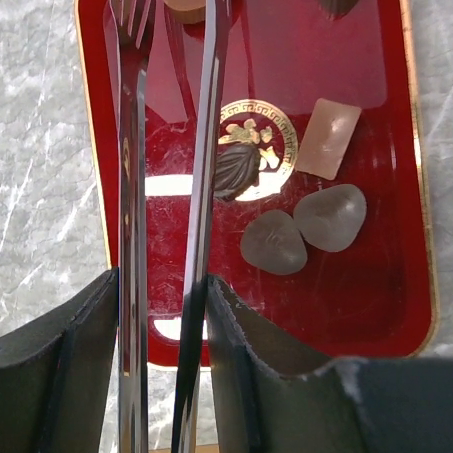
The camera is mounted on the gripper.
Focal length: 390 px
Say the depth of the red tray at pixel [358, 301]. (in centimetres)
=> around 20.7 cm
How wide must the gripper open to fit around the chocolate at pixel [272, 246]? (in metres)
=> around 0.030 m
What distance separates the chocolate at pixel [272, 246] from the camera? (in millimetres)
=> around 198 mm
